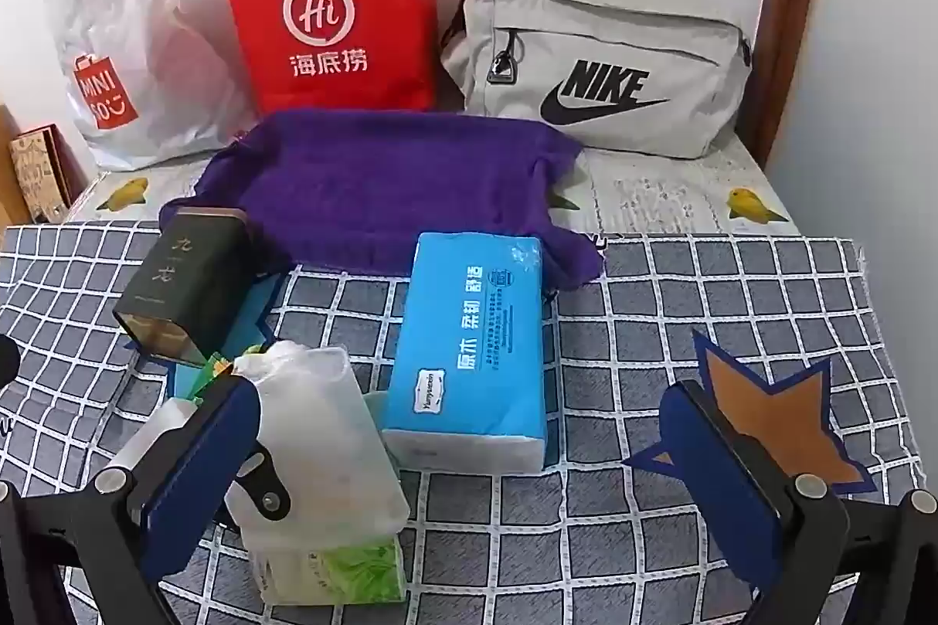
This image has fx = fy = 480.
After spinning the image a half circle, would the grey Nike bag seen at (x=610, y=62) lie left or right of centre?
left
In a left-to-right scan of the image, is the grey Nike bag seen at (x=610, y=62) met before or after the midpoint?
after
